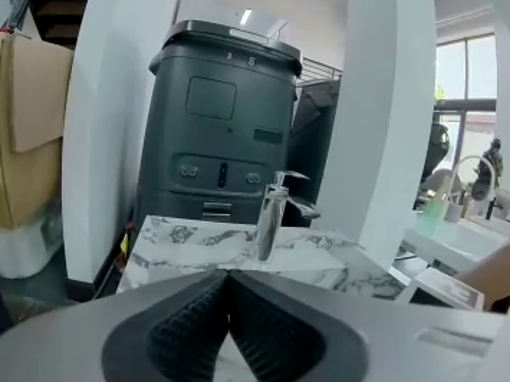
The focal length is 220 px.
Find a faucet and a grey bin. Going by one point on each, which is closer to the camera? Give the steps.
Faucet: pixel (275, 219), depth ~ 37.5 cm
Grey bin: pixel (224, 137), depth ~ 72.0 cm
Comparison: 37.5 < 72.0
Closer: faucet
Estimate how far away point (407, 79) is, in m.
0.468
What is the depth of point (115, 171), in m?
0.838
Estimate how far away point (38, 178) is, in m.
0.485
